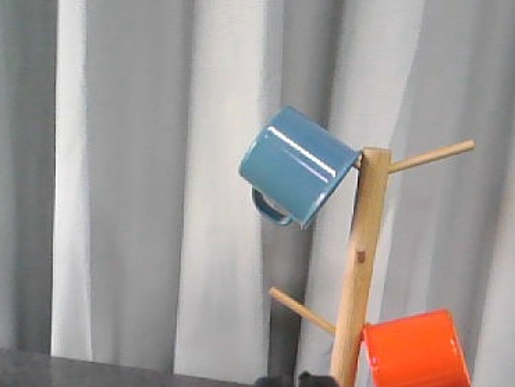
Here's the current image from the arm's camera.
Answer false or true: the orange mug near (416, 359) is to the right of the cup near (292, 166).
true
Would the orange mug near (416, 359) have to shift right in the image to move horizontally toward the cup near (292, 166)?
no
